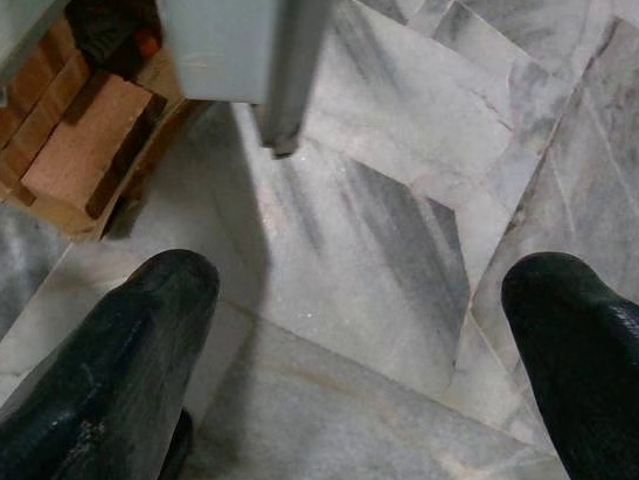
Which one is farther, camera-wise: the wooden block at (74, 136) or point (529, 370)? Answer: the wooden block at (74, 136)
Depth estimate for point (493, 213), please. I need it in cm. Answer: 86.1 cm
Estimate, in the real 3D scene, the distance from the wooden block at (74, 136) to point (493, 213). I need it in cm. Answer: 69.2 cm
Is point (335, 106) less than 130 cm away from where the picture was taken? Return a boolean. Answer: true
Could you estimate how far point (376, 110) is from the camera? I need it in cm. Answer: 87.1 cm
From where this photo was taken, how far away is point (69, 166)? I need it in cm. Answer: 64.5 cm
